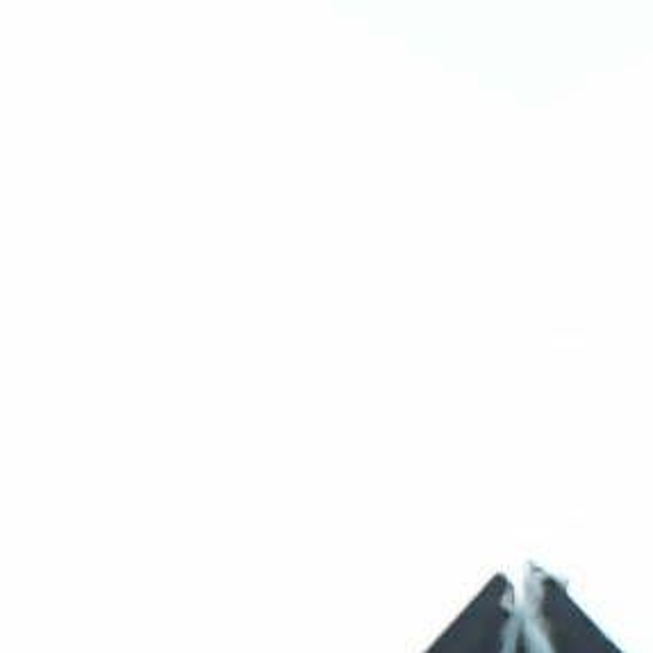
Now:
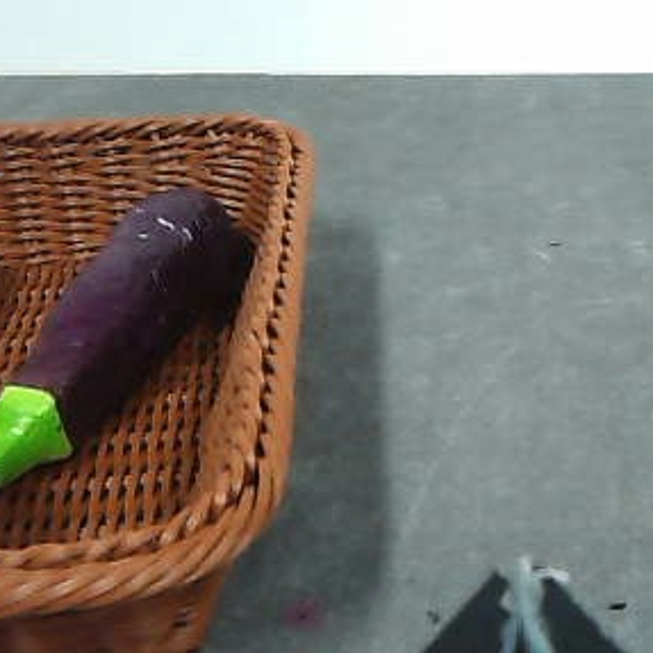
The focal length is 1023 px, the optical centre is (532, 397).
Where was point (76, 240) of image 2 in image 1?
out of view
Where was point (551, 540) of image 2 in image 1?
out of view
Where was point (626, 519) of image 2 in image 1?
out of view
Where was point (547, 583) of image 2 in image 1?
on the gripper
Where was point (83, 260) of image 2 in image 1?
out of view
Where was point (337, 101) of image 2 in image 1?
out of view
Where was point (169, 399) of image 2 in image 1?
out of view
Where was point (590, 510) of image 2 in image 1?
out of view
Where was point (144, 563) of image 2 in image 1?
out of view
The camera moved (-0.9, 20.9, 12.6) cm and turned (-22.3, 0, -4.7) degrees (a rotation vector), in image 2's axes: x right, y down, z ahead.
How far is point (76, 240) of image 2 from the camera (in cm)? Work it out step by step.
Match in image 1: out of view, so can't triangulate
Depth by eye ≈ 44.5 cm
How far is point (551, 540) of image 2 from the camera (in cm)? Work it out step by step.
Match in image 1: out of view, so can't triangulate
Depth by eye ≈ 30.7 cm
